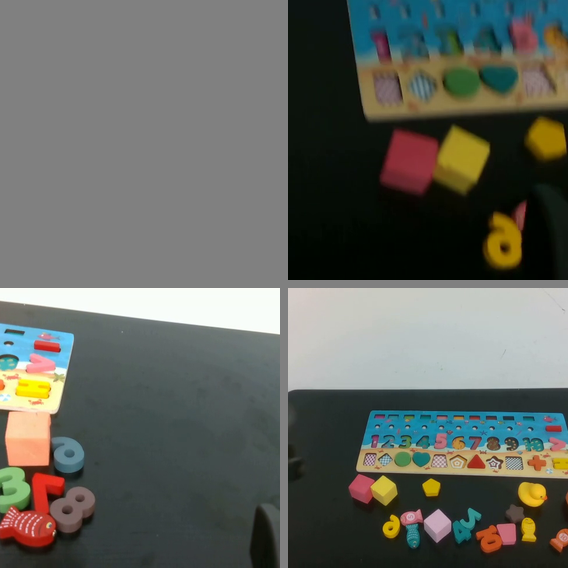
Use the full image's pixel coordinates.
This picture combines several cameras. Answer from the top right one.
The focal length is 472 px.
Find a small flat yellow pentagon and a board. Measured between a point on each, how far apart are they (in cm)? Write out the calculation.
Small flat yellow pentagon: pixel (545, 138), depth ≈ 44.4 cm
Board: pixel (366, 101), depth ≈ 46.1 cm
Gap across the image ≈ 17.1 cm
Depth gap = 46.1 - 44.4 = 1.7 cm
Total distance = sqrt(gap across the image^2 + depth gap^2) = sqrt(17.1^2 + 1.7^2) = 17.2 cm
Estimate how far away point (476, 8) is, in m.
0.558
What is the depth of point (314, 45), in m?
0.491
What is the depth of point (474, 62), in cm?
50.9
